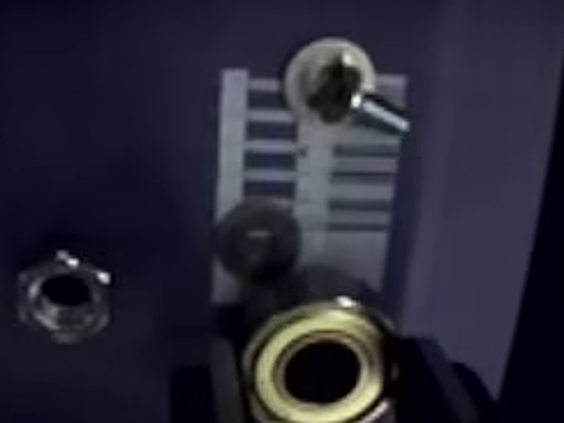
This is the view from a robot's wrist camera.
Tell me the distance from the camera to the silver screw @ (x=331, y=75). approximately 0.168 meters
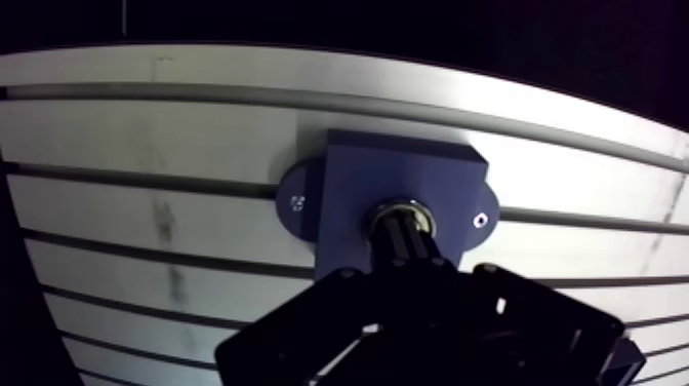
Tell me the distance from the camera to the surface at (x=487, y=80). approximately 0.177 meters
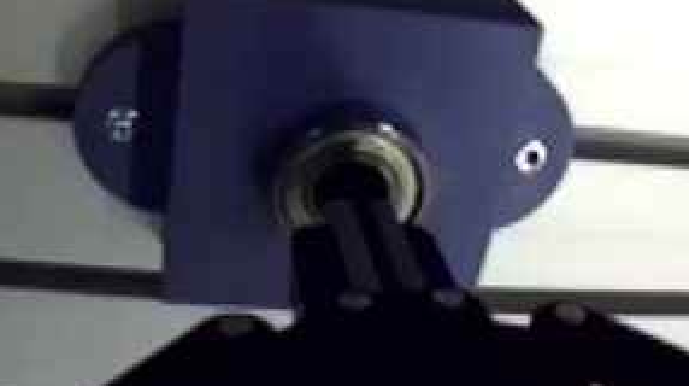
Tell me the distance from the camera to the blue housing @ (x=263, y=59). approximately 0.185 meters
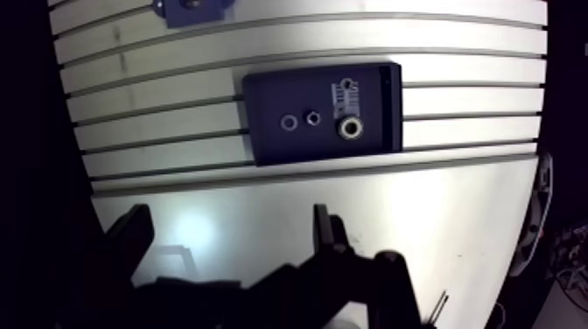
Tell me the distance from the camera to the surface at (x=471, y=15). approximately 0.397 meters
